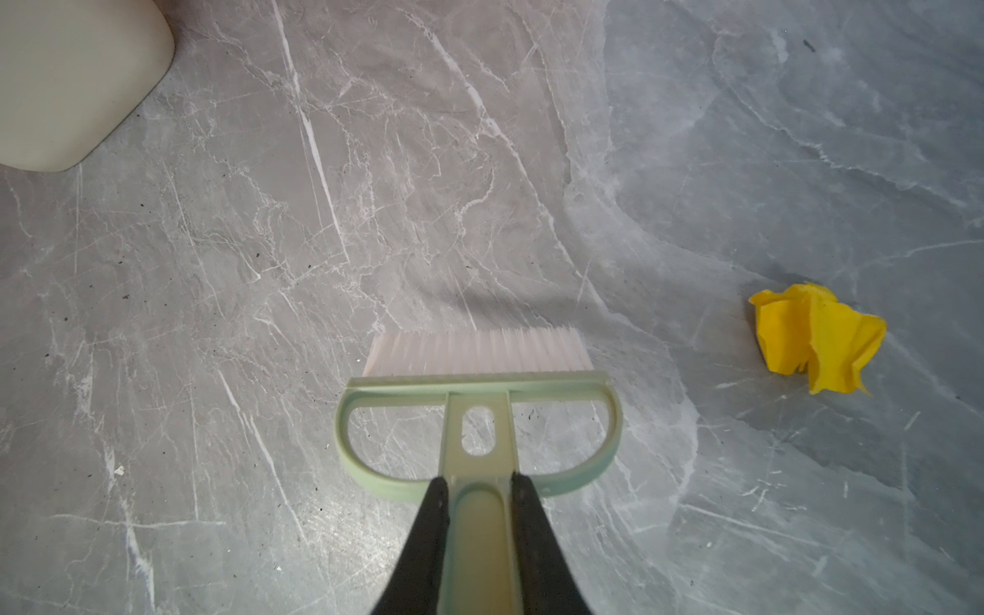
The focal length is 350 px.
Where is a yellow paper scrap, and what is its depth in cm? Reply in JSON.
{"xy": [815, 336], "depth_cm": 16.3}
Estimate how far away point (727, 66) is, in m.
0.230
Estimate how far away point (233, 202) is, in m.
0.270
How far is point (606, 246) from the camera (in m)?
0.217
